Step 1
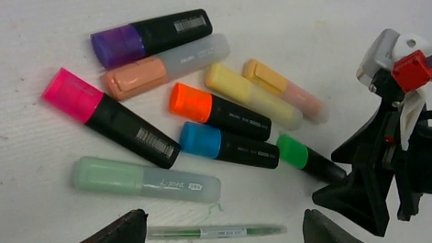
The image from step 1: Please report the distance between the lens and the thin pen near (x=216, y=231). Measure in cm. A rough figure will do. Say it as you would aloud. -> thirty-one centimetres
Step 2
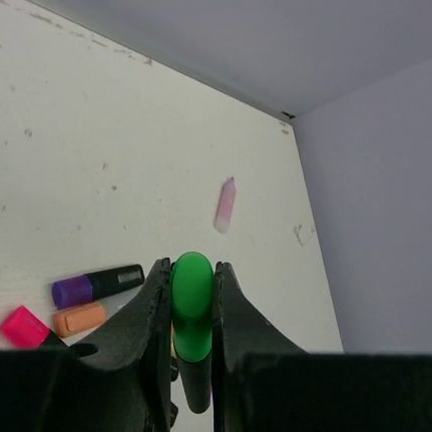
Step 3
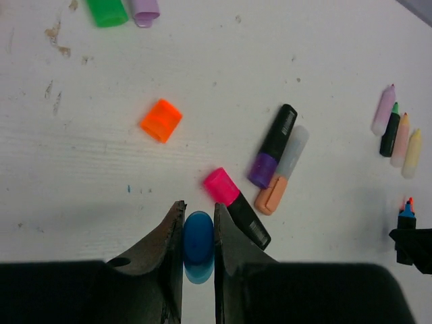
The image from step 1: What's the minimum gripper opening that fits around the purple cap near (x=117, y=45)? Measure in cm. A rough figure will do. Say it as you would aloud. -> four centimetres
